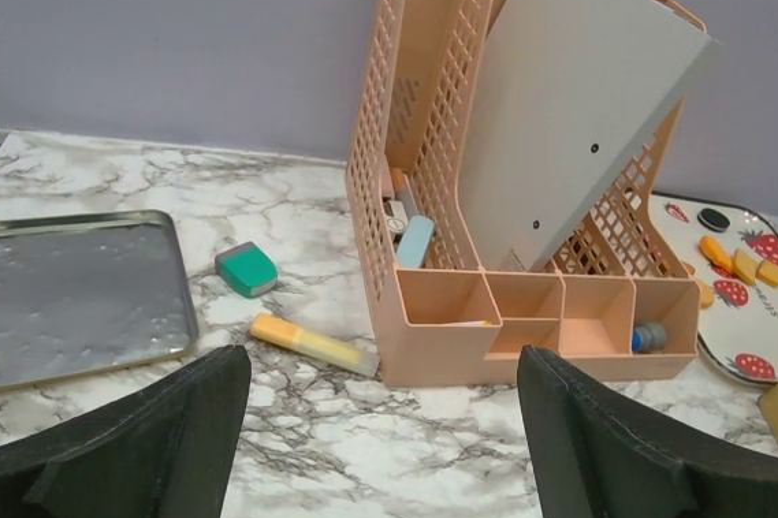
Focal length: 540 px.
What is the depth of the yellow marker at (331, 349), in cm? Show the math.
Actual span ≈ 11.7 cm
Opposite edges: (252, 322), (377, 366)
Span in pixels = √((377 − 252)² + (366 − 322)²) = 133 px
Distance from the camera = focal length × actual span / span in pixels = 540 × 11.7 / 133 = 47.5 cm
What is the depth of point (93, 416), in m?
0.093
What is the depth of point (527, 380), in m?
0.141
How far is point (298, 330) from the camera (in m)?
0.479
